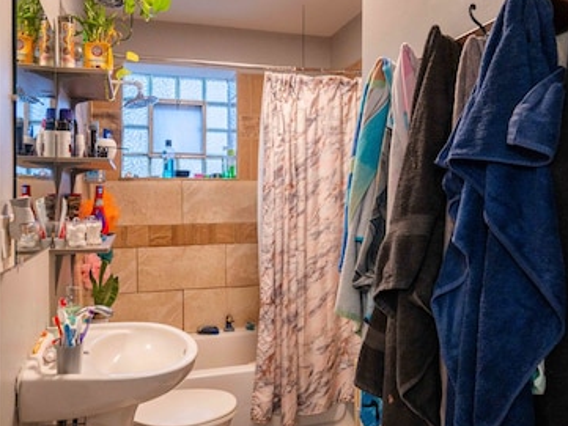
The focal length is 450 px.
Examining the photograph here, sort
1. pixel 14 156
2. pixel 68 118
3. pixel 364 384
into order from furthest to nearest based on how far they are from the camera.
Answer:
pixel 68 118 > pixel 14 156 > pixel 364 384

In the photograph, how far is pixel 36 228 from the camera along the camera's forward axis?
1350 millimetres

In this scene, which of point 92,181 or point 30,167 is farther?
point 92,181

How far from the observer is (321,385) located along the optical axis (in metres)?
2.74

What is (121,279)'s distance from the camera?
294 centimetres

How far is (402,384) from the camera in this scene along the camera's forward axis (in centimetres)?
87

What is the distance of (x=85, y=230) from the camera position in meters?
1.60

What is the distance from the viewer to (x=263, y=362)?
2627 mm

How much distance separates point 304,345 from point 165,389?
4.90 feet

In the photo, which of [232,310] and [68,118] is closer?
[68,118]

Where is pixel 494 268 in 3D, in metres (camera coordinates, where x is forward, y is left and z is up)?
(0.72, -0.33, -0.08)

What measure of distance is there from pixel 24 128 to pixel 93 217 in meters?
0.54

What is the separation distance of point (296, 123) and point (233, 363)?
1.67m

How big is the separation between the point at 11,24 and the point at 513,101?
1.28 meters

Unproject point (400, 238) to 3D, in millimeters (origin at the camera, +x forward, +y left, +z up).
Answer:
(896, -225, -48)

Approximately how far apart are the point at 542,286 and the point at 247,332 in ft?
8.69

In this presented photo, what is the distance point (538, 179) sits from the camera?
2.31 feet

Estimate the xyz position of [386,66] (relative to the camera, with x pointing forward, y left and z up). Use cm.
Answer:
(114, -25, 37)

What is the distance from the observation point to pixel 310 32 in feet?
11.4

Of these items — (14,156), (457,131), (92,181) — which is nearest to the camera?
(457,131)

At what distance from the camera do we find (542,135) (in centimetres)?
68

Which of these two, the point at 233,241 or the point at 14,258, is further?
the point at 233,241

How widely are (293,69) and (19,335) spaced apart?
2.27 metres
